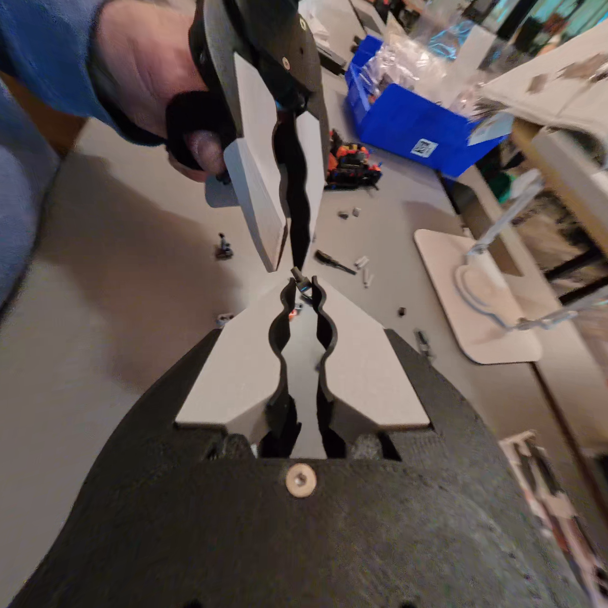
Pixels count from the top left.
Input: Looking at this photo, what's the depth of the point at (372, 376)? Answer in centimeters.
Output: 7.6 centimeters
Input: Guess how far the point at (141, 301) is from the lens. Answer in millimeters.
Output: 216 millimeters
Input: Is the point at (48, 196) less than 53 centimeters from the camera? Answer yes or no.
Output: Yes
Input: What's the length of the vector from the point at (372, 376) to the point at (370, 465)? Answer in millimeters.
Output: 28 millimeters
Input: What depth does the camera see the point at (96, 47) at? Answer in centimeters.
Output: 15.0 centimeters
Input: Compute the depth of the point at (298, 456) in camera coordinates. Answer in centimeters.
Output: 20.3 centimeters
